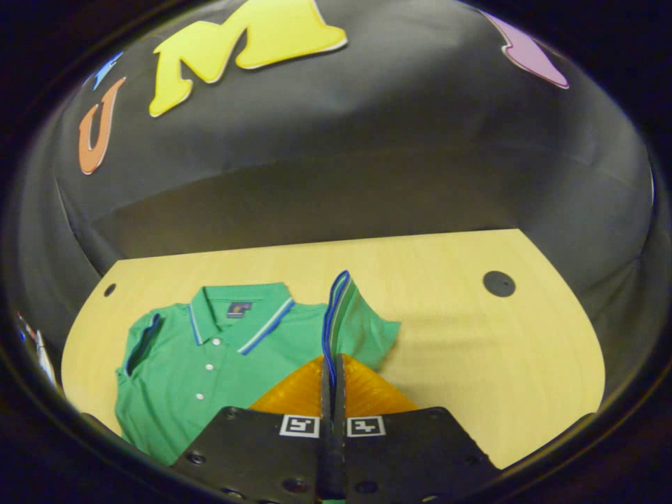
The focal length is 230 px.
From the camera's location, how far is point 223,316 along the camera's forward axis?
27.5cm

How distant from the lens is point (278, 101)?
0.674 feet

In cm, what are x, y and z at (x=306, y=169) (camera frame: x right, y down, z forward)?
(-3.9, -12.5, 27.9)

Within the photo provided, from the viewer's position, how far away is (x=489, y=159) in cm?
23.7

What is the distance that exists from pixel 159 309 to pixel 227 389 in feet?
0.762

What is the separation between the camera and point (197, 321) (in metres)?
0.263

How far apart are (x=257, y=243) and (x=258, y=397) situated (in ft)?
1.010

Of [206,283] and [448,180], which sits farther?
[206,283]

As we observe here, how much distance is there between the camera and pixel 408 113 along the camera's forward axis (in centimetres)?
20.6

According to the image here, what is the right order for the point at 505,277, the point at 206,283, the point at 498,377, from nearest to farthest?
1. the point at 498,377
2. the point at 505,277
3. the point at 206,283

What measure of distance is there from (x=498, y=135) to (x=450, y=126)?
8.0 centimetres

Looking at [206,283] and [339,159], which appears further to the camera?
[206,283]

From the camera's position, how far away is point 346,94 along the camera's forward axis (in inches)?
7.67

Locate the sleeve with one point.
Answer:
(348, 318)

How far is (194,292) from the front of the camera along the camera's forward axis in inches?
12.92

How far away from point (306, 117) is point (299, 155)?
5.8 cm

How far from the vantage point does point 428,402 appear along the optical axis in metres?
0.154

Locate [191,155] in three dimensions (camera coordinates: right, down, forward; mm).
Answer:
(-219, -167, 257)
